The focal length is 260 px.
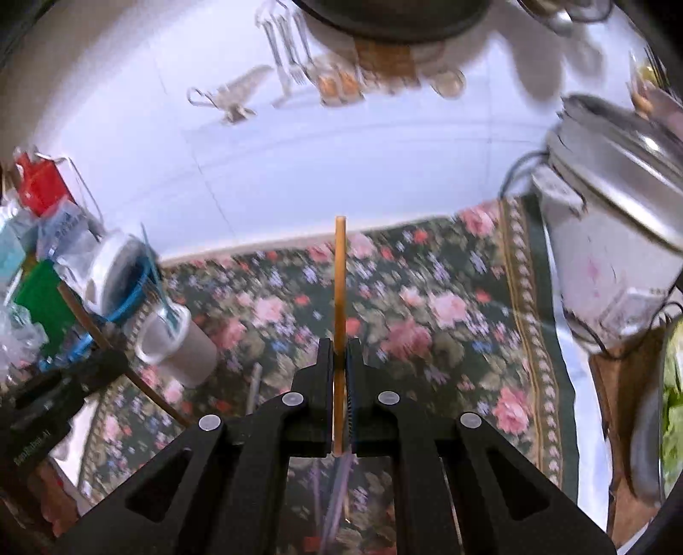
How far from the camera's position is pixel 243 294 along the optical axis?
429 mm

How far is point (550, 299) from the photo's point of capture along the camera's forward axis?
0.806ft

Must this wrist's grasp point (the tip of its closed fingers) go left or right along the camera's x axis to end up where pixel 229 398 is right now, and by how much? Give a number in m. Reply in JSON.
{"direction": "left", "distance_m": 0.140}

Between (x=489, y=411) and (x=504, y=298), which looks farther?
(x=504, y=298)

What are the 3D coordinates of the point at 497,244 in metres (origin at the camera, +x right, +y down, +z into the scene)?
(0.206, -0.048, 0.283)

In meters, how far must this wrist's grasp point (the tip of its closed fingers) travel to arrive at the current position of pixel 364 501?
0.194

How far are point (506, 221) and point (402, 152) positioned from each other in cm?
16.7

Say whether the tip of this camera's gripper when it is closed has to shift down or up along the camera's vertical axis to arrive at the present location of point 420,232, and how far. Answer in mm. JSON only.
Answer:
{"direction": "up", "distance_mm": 108}

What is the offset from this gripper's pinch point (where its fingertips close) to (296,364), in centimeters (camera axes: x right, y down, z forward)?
(-5.0, 6.9, 19.4)

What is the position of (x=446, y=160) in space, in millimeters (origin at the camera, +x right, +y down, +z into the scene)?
(160, -173, 322)

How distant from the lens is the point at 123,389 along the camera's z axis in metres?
0.336

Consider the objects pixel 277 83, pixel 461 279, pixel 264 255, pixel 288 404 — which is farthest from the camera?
pixel 264 255

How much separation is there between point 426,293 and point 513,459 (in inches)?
12.69

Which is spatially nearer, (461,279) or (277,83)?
(277,83)

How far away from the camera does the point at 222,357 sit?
0.350m

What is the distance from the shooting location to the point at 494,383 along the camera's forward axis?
24.3cm

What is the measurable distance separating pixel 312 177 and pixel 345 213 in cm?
8.1

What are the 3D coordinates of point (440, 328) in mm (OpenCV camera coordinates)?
(135, 58, 312)

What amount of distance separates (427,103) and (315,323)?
33.5cm

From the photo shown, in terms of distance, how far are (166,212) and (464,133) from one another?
529 mm

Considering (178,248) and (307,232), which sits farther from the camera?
(178,248)

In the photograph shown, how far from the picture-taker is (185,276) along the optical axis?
510 mm

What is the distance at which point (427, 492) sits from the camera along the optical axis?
0.132 feet

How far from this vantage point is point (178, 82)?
245mm

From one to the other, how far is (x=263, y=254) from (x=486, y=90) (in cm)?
44.8

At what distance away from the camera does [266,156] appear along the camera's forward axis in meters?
0.344

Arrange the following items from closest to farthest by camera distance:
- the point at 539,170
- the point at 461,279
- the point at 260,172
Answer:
the point at 539,170, the point at 461,279, the point at 260,172
